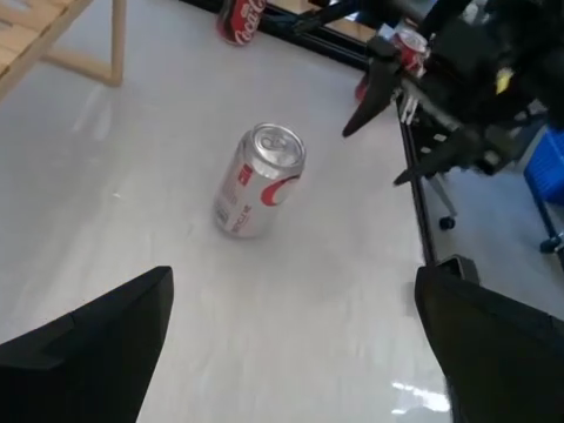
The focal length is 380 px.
Query: How far do you reckon the spot at pixel (x=85, y=32) is from the can at (x=260, y=180)? (in mm) Answer in a sentence.
Result: The can at (x=260, y=180) lies at a distance from the spot at pixel (x=85, y=32) of about 365 mm.
Query: Is the distance from the camera to the spot at pixel (x=240, y=371) greater than the distance to the spot at pixel (x=409, y=266)?
Result: No
Query: What's the distance from my viewpoint to the can at (x=260, y=180)? (in mm) Answer in a sentence.
Result: Measured from the camera, the can at (x=260, y=180) is 343 mm away.
